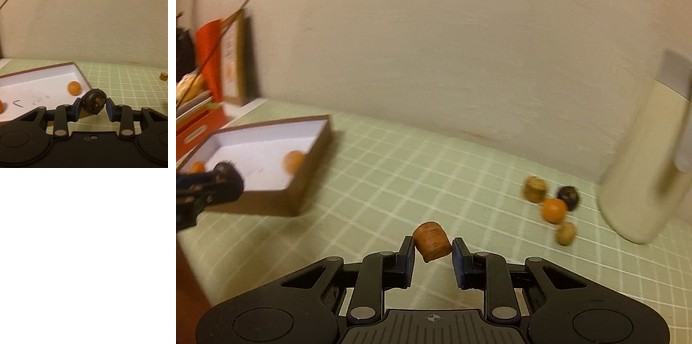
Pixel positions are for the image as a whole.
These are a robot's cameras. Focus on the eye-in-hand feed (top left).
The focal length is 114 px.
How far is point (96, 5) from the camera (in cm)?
39.8
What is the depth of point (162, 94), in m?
0.33
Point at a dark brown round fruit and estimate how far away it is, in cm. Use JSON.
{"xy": [94, 101], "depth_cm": 13.5}
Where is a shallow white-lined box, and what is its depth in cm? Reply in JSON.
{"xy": [36, 83], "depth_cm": 34.7}
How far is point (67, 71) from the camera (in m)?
0.40
